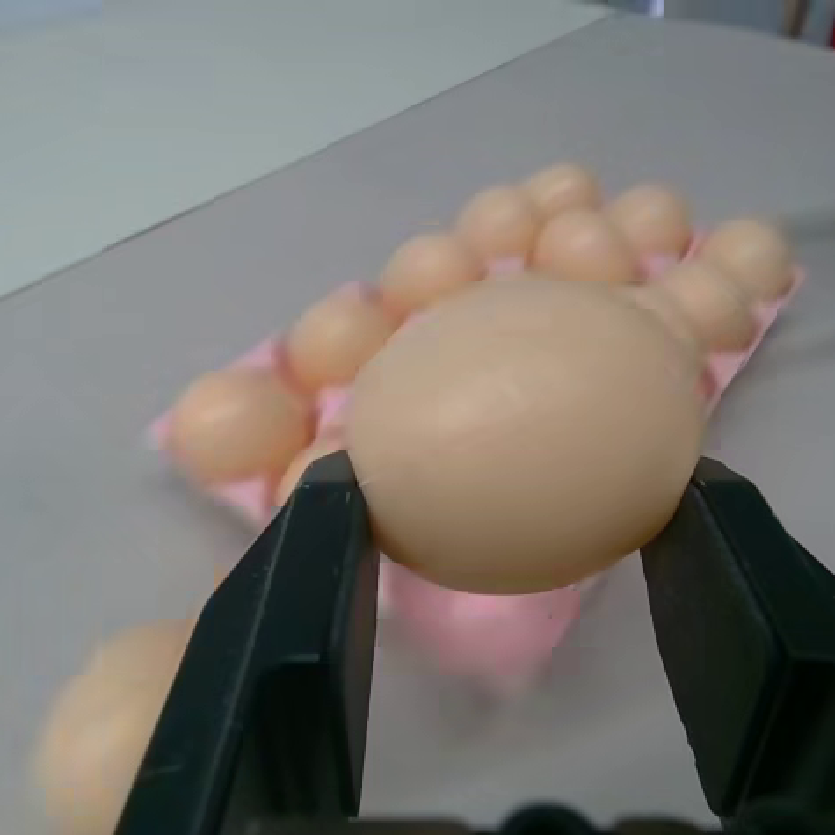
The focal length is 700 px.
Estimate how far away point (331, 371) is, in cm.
21.5
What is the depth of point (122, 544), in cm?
21.0
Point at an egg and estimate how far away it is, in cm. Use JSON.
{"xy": [528, 422], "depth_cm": 7.6}
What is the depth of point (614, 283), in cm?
25.7
